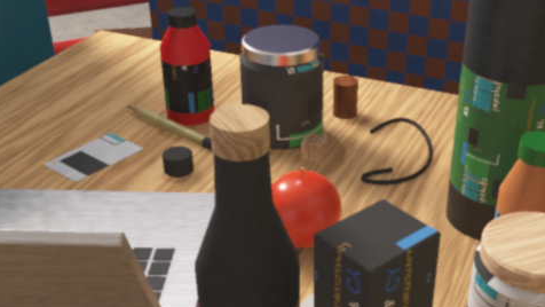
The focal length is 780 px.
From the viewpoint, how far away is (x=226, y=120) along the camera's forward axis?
402mm

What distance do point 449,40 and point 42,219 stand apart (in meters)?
0.607

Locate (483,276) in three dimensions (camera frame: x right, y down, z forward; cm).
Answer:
(13.9, 8.1, 50.5)

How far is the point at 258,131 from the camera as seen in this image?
0.396 metres

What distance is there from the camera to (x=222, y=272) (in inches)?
16.79

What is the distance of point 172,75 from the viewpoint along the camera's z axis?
2.838 ft

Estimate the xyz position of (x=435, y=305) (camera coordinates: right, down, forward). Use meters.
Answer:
(0.131, 0.122, 0.618)

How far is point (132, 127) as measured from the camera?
891 mm

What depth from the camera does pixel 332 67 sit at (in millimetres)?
1171

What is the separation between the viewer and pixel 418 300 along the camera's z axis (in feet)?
1.299

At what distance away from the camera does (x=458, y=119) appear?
0.669 metres

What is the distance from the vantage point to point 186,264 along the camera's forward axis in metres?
0.656

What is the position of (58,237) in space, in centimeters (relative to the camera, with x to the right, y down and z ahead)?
(-10.4, 4.2, 39.6)
